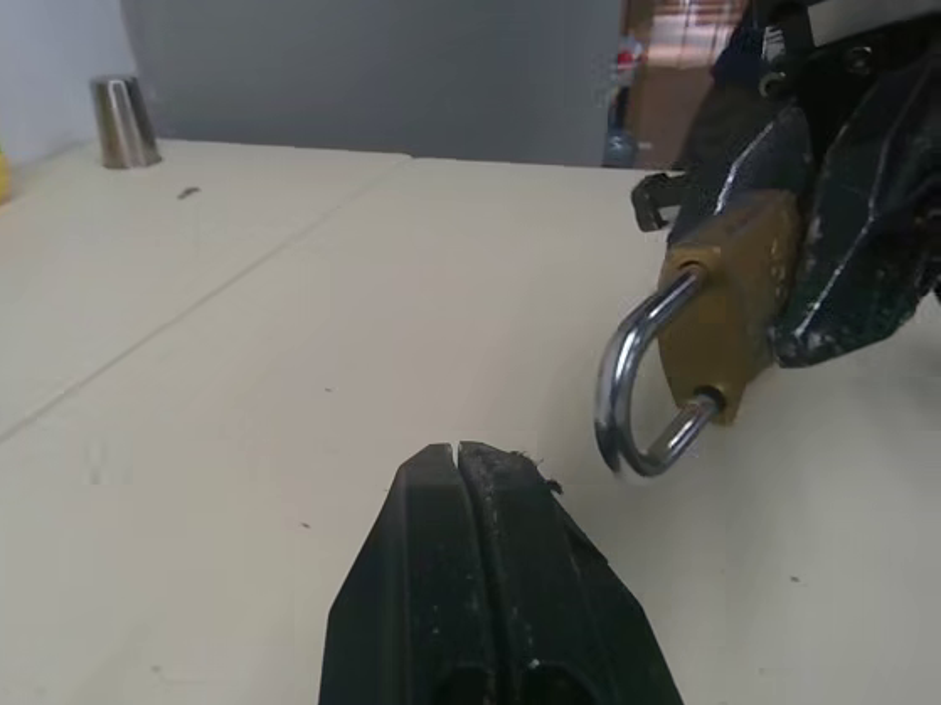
Input: Which direction, left or right from the camera's perspective, does the padlock travel if someone pushes it directly toward the silvery key at pixel (x=127, y=138)?
Output: left
Input: If a horizontal line sweeps up the photo from its bottom edge, which would it touch first, the padlock or the silvery key at pixel (x=127, y=138)?
Output: the padlock
Input: If the picture were mirrored horizontally, on which side of the silvery key at pixel (x=127, y=138) would the padlock show up, left or right?
Output: left
Input: A robot ignoring depth compares the image sizes of the silvery key at pixel (x=127, y=138) and the padlock. Would it underestimate or overestimate the true size of the silvery key at pixel (x=127, y=138) relative to the padlock?
Output: underestimate
